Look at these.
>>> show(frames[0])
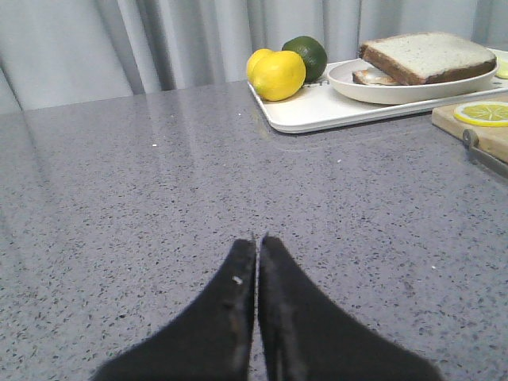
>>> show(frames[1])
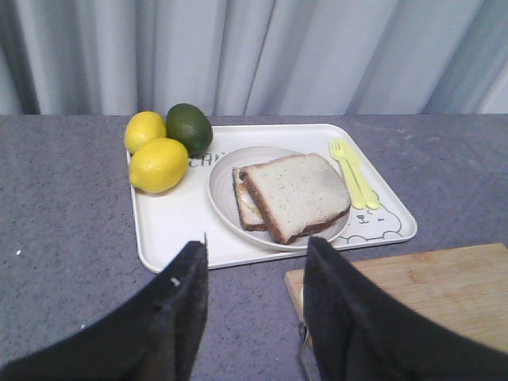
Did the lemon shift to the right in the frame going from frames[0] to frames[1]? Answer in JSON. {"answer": "no"}
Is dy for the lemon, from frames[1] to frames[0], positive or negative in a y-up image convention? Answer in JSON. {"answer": "positive"}
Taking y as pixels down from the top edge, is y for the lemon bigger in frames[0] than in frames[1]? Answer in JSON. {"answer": "no"}
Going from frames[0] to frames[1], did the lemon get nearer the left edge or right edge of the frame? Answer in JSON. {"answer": "left edge"}
